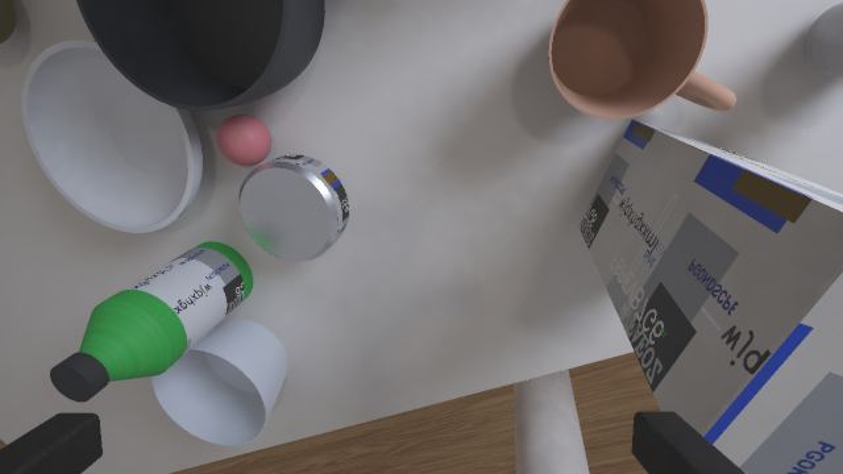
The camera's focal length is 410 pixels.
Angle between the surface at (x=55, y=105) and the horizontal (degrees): 52
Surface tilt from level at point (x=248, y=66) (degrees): 0
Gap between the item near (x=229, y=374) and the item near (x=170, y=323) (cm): 0.5
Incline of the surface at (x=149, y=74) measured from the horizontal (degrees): 88
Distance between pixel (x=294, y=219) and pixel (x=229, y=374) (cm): 22.9
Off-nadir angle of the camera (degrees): 25
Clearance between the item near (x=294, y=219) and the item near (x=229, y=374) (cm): 9.9
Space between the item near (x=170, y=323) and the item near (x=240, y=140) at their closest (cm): 9.4
